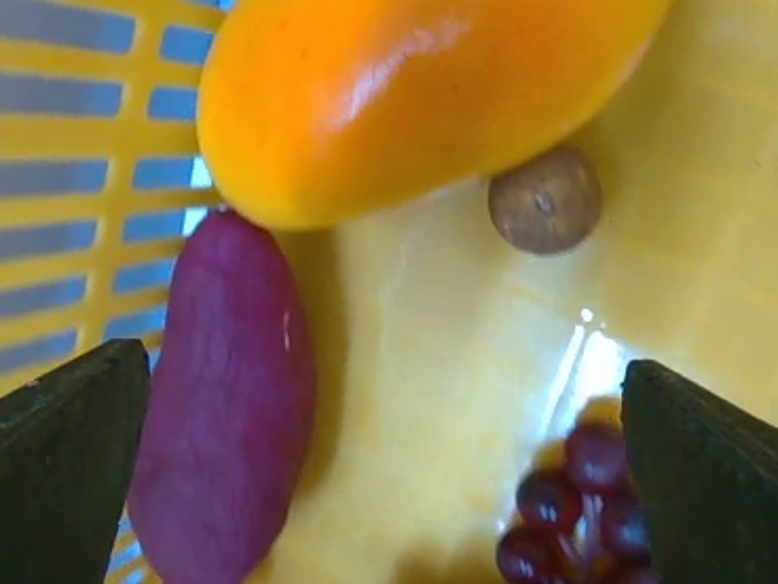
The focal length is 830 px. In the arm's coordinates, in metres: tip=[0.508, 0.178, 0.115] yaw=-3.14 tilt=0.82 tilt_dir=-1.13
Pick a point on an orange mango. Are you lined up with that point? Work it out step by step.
Orange mango: pixel (436, 32)
Spot straight below the gripper: (510, 292)
Offset right in the image ~ -0.001 m
Offset up in the image ~ 0.061 m
Image right, in the arm's axes = (cos(yaw), sin(yaw)) = (cos(-3.14), sin(-3.14)) = (-1.000, -0.002)
Image up, in the arm's axes = (-sin(yaw), cos(yaw)) = (0.002, -1.000)
Move = offset right * image right + offset up * image up = -0.001 * (-1.000, -0.002) + 0.061 * (0.002, -1.000) = (0.001, -0.061) m
New position = tip + move = (0.508, 0.178) + (0.001, -0.061) = (0.509, 0.117) m
Distance to move = sqrt(0.001**2 + (-0.061)**2) = 0.061 m
Lined up (within 0.02 m)? 0.061 >= 0.02, so no
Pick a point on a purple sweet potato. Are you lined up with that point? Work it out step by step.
Purple sweet potato: pixel (225, 445)
Spot straight below the gripper: (510, 292)
Offset right in the image ~ -0.062 m
Offset up in the image ~ -0.040 m
Image right, in the arm's axes = (cos(yaw), sin(yaw)) = (cos(-3.14), sin(-3.14)) = (-1.000, -0.002)
Image up, in the arm's axes = (-sin(yaw), cos(yaw)) = (0.002, -1.000)
Move = offset right * image right + offset up * image up = -0.062 * (-1.000, -0.002) + (-0.040) * (0.002, -1.000) = (0.062, 0.040) m
New position = tip + move = (0.508, 0.178) + (0.062, 0.040) = (0.570, 0.218) m
Distance to move = sqrt(0.062**2 + 0.040**2) = 0.074 m
Lined up (within 0.02 m)? 0.074 >= 0.02, so no
